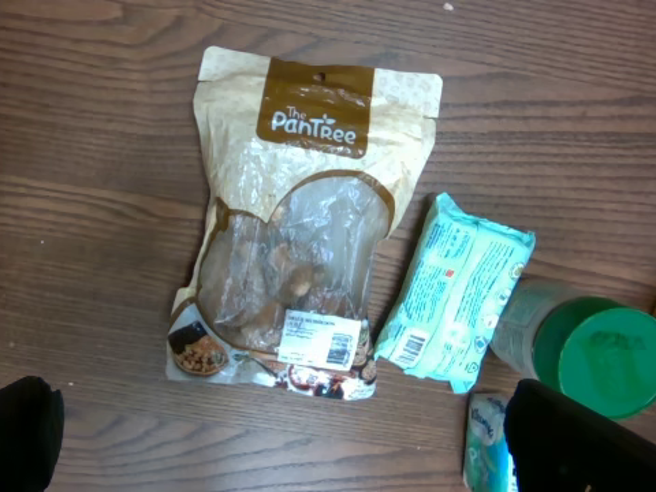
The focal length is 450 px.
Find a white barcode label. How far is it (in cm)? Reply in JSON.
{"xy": [320, 336], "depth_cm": 28.4}
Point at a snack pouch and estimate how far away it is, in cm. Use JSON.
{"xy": [317, 131], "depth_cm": 27.5}
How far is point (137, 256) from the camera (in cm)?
31.1
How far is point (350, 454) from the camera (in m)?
0.337
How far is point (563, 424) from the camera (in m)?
0.074
